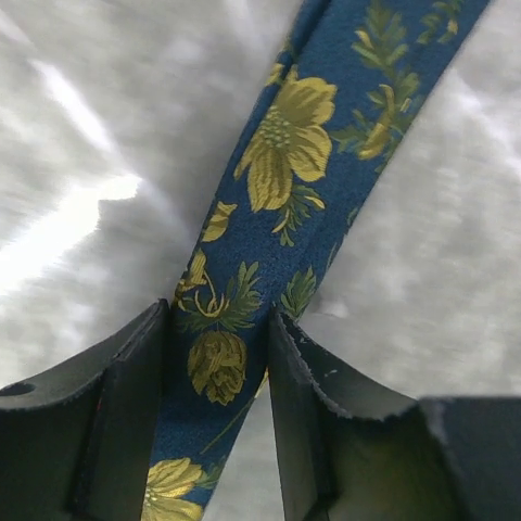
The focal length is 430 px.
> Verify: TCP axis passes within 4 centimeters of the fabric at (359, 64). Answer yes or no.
No.
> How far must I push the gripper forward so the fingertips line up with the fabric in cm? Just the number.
5.0
